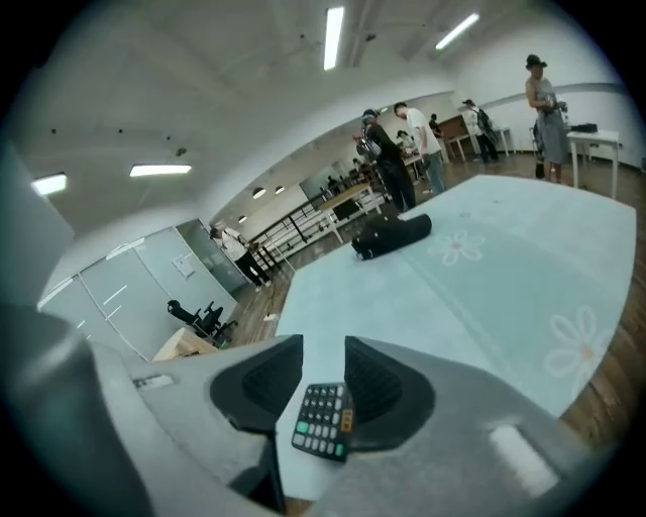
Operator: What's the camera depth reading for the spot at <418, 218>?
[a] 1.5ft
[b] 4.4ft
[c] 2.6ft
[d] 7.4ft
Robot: [a]
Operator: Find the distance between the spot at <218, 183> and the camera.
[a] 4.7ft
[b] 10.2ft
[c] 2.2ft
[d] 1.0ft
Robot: [b]
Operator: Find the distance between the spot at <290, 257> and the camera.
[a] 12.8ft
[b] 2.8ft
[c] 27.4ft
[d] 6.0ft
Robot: [a]
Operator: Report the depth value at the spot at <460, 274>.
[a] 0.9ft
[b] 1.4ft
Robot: [a]
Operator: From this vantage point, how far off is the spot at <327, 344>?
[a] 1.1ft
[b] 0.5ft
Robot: [a]
